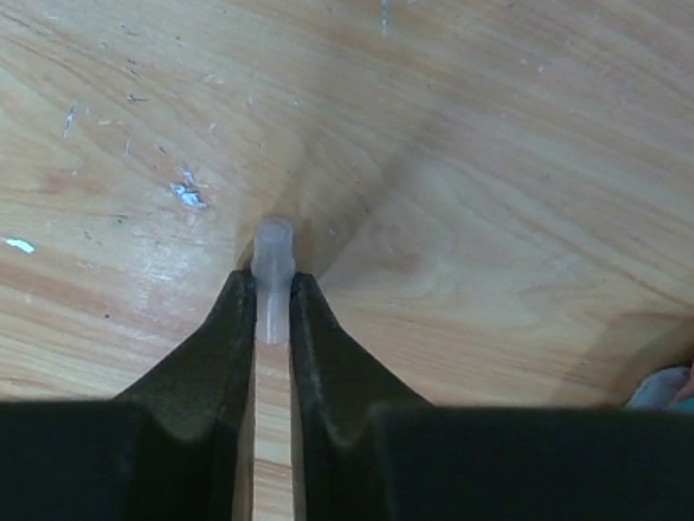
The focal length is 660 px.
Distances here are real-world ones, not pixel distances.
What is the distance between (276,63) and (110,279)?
71 millimetres

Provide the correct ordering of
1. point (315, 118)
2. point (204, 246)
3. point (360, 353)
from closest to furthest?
point (360, 353)
point (315, 118)
point (204, 246)

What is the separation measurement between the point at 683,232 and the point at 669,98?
3.7 cm

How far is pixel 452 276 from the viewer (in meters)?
0.154

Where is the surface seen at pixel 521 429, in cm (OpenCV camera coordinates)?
(0.9, 0.9, 3.6)

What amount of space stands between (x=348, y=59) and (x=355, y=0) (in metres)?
0.011

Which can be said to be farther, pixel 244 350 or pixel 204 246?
pixel 204 246

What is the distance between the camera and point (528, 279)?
15.6 centimetres

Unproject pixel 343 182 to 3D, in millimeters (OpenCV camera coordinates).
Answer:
(-1, -16, 132)

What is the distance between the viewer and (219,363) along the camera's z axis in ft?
0.306

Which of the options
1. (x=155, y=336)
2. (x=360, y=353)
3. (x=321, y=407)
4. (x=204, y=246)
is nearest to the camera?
(x=321, y=407)

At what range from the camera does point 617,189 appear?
136mm

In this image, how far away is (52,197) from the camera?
131mm

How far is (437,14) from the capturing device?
0.346 feet

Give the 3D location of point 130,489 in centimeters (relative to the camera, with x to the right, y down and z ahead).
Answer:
(-1.3, 1.4, 4.0)

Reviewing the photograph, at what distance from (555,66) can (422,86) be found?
23 millimetres

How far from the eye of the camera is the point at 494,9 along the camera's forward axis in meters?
0.105

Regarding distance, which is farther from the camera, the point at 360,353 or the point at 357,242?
the point at 357,242

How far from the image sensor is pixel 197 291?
155 mm

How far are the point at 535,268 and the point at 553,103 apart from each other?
45mm

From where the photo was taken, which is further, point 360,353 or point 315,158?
point 315,158

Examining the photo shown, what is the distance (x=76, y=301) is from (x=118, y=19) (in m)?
0.079

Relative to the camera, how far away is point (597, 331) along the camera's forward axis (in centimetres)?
17.2
